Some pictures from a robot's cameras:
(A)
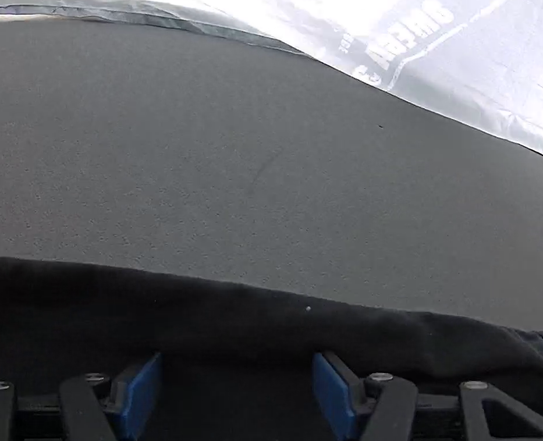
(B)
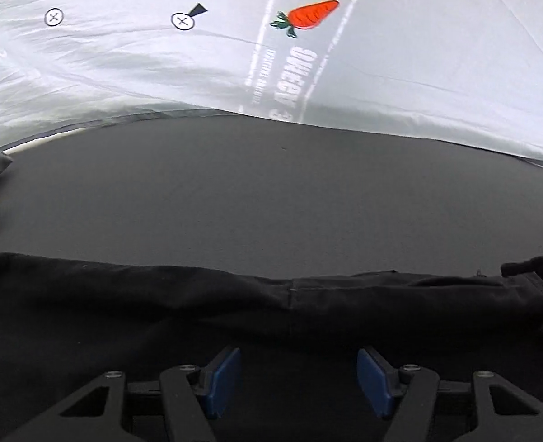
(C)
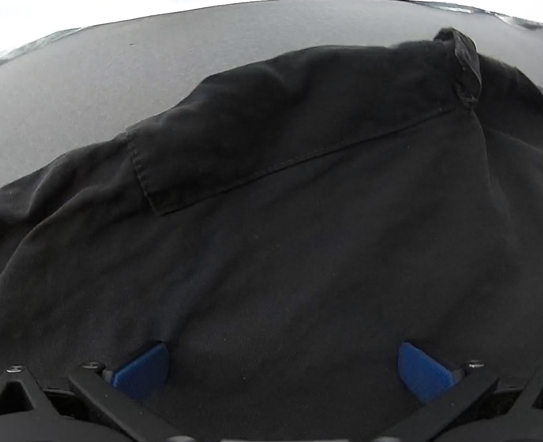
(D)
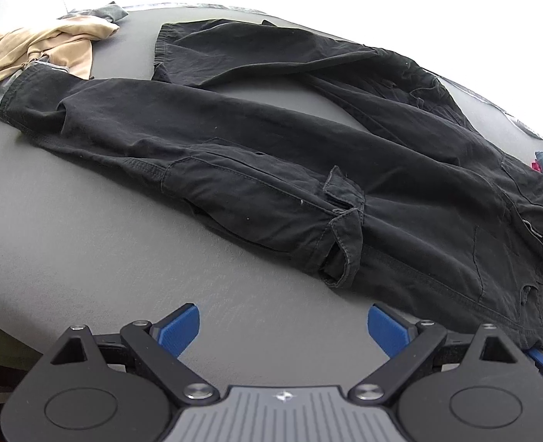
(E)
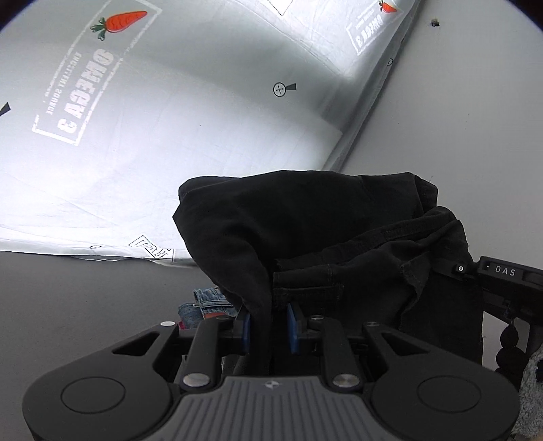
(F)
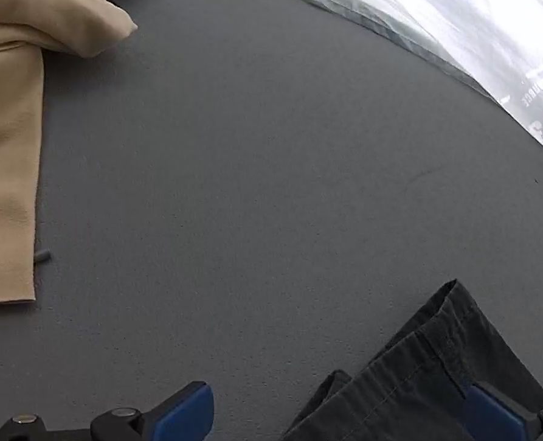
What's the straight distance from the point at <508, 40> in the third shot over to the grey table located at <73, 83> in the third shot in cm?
about 59.0 cm
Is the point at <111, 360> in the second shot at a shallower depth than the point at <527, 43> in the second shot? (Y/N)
Y
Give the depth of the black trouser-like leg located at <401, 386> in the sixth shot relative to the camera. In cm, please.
about 20.9 cm
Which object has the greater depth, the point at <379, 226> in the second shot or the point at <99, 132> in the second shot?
the point at <99, 132> in the second shot
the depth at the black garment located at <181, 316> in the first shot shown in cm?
about 13.4 cm
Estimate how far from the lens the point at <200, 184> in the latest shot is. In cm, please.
about 26.3 cm
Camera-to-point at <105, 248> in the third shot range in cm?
about 15.0 cm
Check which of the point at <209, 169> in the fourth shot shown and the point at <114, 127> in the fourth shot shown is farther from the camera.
the point at <114, 127> in the fourth shot shown
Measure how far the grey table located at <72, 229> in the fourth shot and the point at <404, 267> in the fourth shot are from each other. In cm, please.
about 34.0 cm
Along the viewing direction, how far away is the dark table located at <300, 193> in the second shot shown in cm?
about 33.4 cm
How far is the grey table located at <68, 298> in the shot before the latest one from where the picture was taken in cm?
about 31.7 cm
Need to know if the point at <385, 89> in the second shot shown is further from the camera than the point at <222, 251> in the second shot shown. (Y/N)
Y
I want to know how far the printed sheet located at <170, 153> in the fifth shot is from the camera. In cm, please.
about 37.3 cm
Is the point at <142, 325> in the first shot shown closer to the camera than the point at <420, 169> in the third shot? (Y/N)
Y
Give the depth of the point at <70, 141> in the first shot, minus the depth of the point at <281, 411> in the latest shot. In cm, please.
3.8 cm
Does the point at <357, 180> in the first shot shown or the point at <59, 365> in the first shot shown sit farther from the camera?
the point at <357, 180> in the first shot shown
